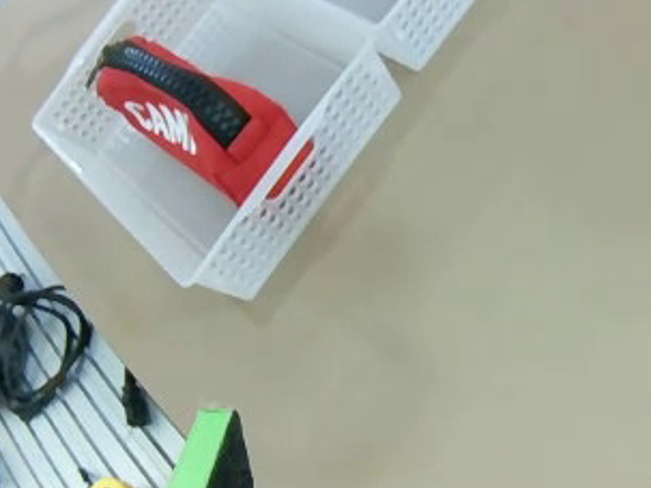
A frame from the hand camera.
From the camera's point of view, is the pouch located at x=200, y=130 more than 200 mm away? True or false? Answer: true
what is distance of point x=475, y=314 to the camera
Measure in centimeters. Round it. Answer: around 48 cm
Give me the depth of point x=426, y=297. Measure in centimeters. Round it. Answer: around 51 cm
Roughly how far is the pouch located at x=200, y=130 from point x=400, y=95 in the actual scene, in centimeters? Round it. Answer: around 15 cm
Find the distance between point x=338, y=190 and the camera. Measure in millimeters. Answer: around 575 mm
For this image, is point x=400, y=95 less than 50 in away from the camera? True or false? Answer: true
